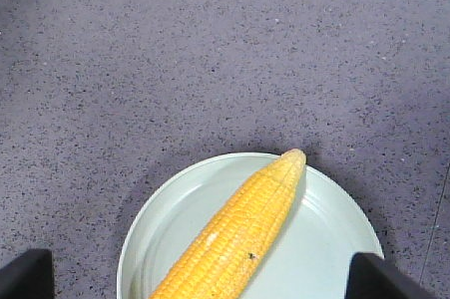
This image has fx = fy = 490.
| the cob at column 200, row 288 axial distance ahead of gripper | 18 cm |
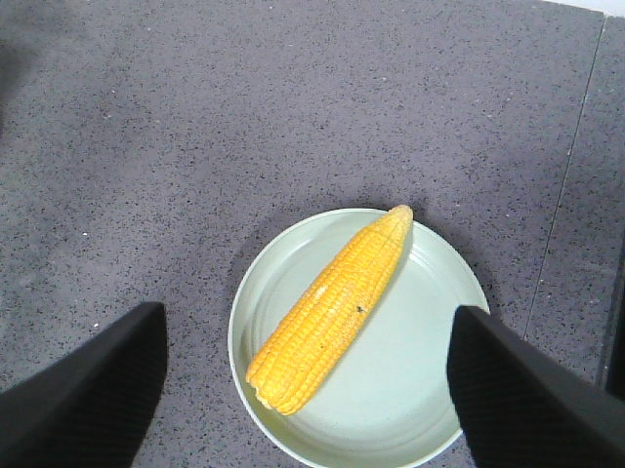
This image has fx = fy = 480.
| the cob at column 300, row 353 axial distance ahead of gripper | 18 cm |
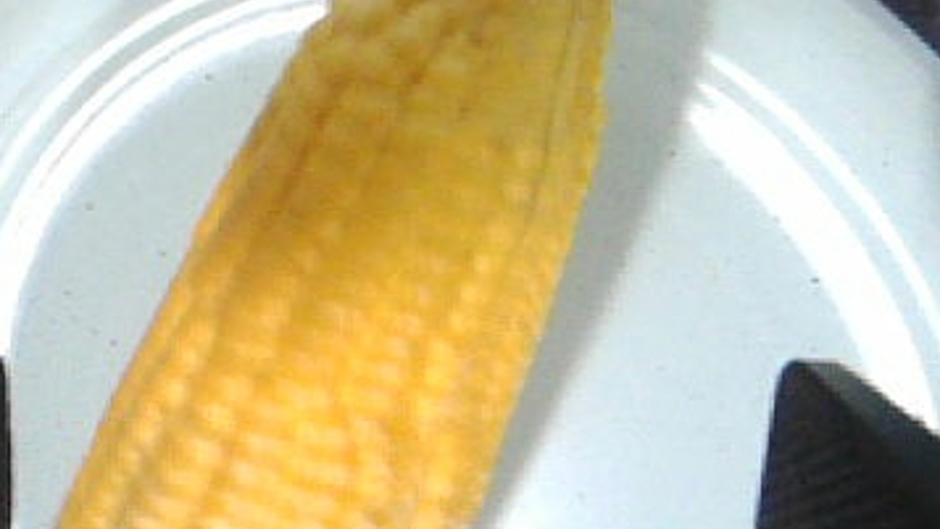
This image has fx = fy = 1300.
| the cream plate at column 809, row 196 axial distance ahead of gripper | 5 cm |
